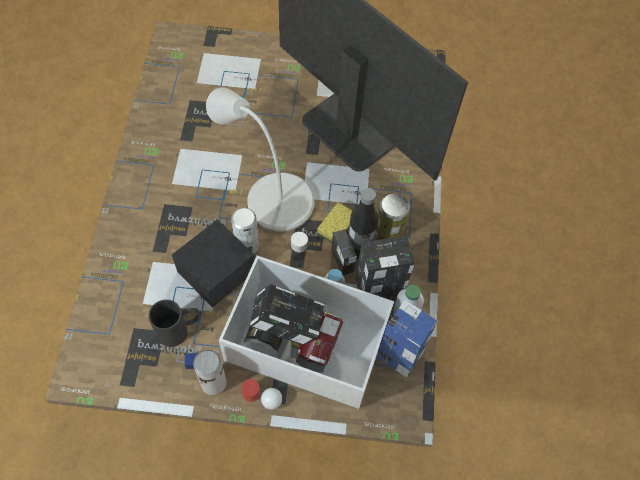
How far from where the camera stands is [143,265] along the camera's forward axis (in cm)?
163.0

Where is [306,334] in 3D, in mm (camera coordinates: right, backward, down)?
(-26, -1413, 184)

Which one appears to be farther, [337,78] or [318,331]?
[337,78]

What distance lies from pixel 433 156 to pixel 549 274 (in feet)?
3.453

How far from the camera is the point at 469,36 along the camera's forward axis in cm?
297.9

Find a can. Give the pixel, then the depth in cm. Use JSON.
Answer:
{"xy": [210, 372], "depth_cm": 137.9}

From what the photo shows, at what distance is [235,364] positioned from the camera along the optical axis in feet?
5.005

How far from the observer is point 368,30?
150.9 centimetres

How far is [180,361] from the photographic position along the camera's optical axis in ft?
5.009

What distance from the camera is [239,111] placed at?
1542 mm

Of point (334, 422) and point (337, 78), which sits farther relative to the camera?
point (337, 78)

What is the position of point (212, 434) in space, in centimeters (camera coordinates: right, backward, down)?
(-32.2, -217.7, 58.3)

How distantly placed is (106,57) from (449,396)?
72.28 inches

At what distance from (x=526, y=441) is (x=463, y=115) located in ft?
4.057

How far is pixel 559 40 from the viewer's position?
9.790ft

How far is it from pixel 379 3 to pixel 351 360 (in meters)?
1.972

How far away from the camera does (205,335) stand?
155.6 centimetres
